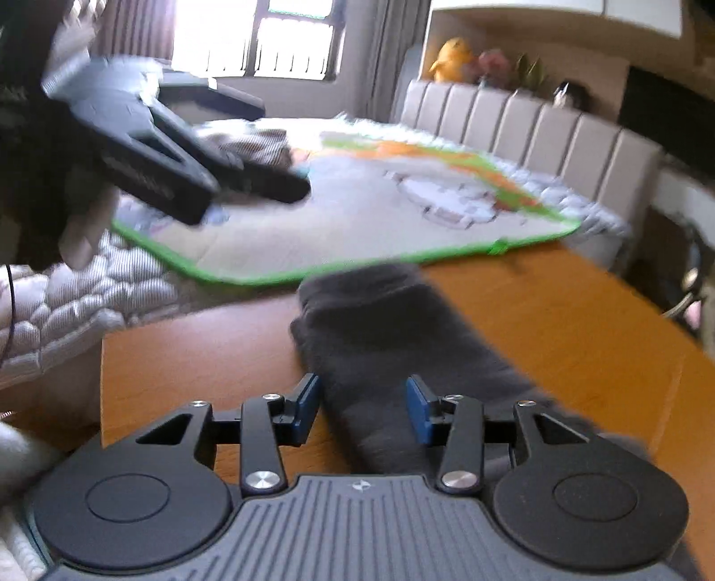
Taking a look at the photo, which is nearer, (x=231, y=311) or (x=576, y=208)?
(x=231, y=311)

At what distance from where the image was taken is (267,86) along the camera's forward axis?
2.085 meters

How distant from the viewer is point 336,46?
2.057 meters

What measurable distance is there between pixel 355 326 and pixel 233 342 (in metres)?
0.077

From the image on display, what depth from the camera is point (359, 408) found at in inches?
6.16

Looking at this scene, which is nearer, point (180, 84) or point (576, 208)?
point (180, 84)

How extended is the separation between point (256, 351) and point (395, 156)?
748mm

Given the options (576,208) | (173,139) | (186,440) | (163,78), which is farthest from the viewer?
(576,208)

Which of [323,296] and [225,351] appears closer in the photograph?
[225,351]

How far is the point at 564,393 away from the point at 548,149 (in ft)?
4.325

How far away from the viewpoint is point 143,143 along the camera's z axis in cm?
9.0

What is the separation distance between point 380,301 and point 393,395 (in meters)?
0.074

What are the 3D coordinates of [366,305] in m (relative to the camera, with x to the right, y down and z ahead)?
(0.004, 0.001, 0.213)

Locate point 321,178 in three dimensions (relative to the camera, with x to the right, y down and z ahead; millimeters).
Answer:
(-62, -199, 501)

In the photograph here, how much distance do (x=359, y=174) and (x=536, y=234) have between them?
303mm

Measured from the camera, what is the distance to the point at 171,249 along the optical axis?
277mm

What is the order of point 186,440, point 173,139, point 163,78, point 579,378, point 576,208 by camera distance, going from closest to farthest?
point 186,440 → point 173,139 → point 163,78 → point 579,378 → point 576,208

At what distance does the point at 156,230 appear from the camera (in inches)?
12.15

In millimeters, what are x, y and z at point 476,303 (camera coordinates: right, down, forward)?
(100, -1, 277)

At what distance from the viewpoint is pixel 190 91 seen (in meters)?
0.177

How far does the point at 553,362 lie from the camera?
224 mm

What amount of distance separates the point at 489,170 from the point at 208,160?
35.50 inches

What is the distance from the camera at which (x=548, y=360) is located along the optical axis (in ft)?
0.737
